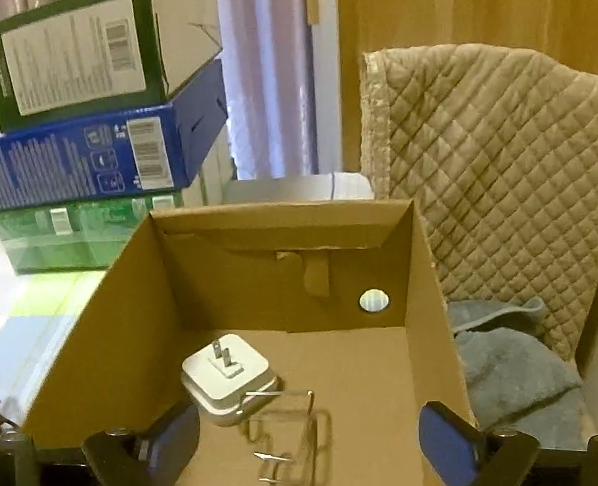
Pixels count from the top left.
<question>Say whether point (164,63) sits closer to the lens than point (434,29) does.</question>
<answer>Yes.</answer>
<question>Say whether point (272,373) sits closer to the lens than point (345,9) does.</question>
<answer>Yes.</answer>
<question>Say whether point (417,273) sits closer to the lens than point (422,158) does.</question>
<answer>Yes.</answer>
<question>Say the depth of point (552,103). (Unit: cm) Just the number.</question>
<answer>56</answer>
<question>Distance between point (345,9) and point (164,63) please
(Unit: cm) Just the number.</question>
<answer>28</answer>
